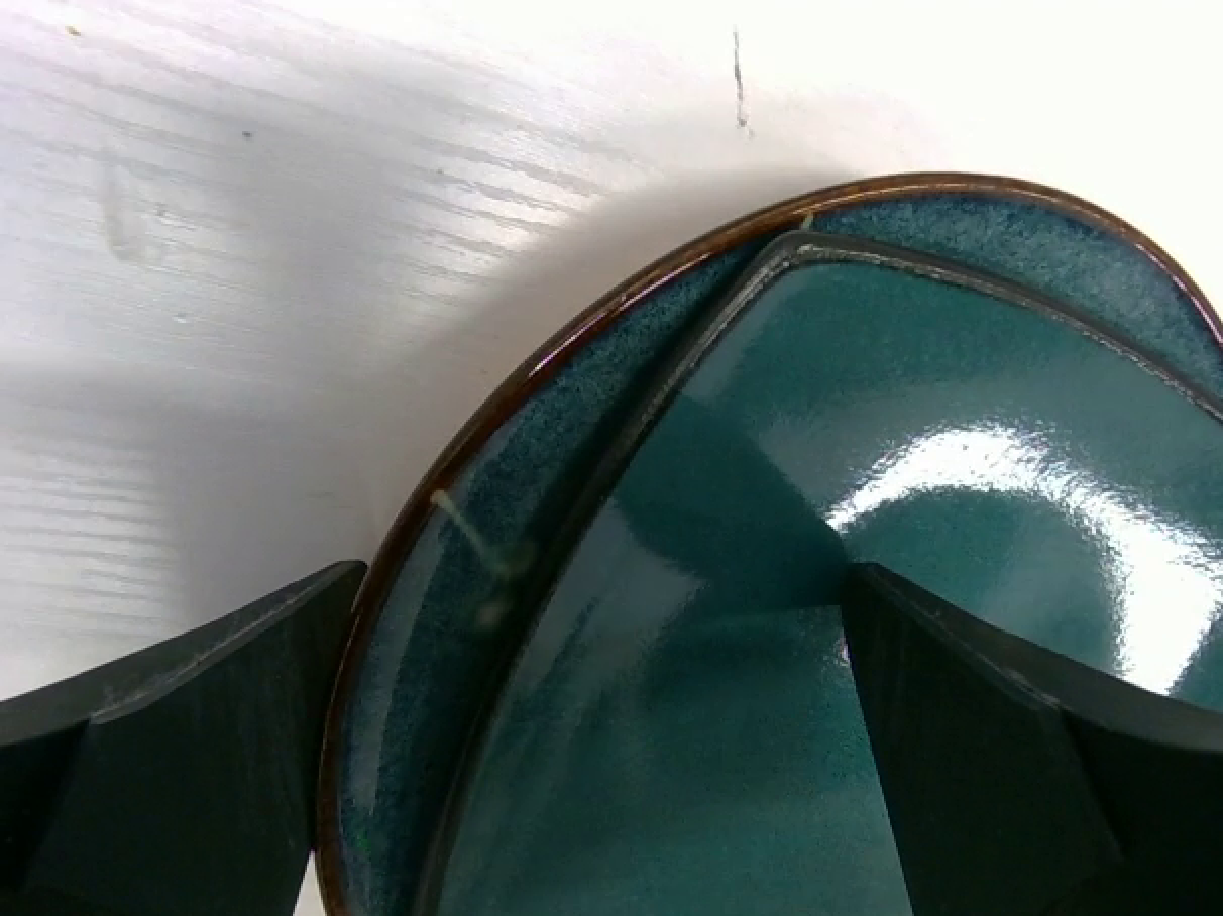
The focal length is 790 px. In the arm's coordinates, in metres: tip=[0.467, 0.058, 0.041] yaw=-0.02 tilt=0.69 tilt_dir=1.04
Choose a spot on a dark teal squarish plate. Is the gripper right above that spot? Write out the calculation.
Dark teal squarish plate: pixel (747, 638)
Spot straight below the gripper: (607, 578)
Error right in the image ~ 0.016 m
Error up in the image ~ -0.004 m
Image right, in the arm's axes = (cos(yaw), sin(yaw)) = (cos(-0.02), sin(-0.02)) = (1.000, -0.020)
Image up, in the arm's axes = (-sin(yaw), cos(yaw)) = (0.020, 1.000)
Move = error right * image right + error up * image up = 0.016 * (1.000, -0.020) + (-0.004) * (0.020, 1.000) = (0.016, -0.004) m
Goal = tip + move = (0.467, 0.058) + (0.016, -0.004) = (0.483, 0.054) m
Distance to move = sqrt(0.016**2 + (-0.004)**2) = 0.016 m
Lined up (within 0.02 m)? 0.016 < 0.02, so yes
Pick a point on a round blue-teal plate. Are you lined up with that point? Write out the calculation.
Round blue-teal plate: pixel (485, 537)
Spot straight below the gripper: (607, 578)
Error right in the image ~ -0.026 m
Error up in the image ~ 0.018 m
Image right, in the arm's axes = (cos(yaw), sin(yaw)) = (cos(-0.02), sin(-0.02)) = (1.000, -0.020)
Image up, in the arm's axes = (-sin(yaw), cos(yaw)) = (0.020, 1.000)
Move = error right * image right + error up * image up = -0.026 * (1.000, -0.020) + 0.018 * (0.020, 1.000) = (-0.026, 0.019) m
Goal = tip + move = (0.467, 0.058) + (-0.026, 0.019) = (0.441, 0.077) m
Distance to move = sqrt((-0.026)**2 + 0.019**2) = 0.032 m
Lined up (within 0.02 m)? 0.032 >= 0.02, so no
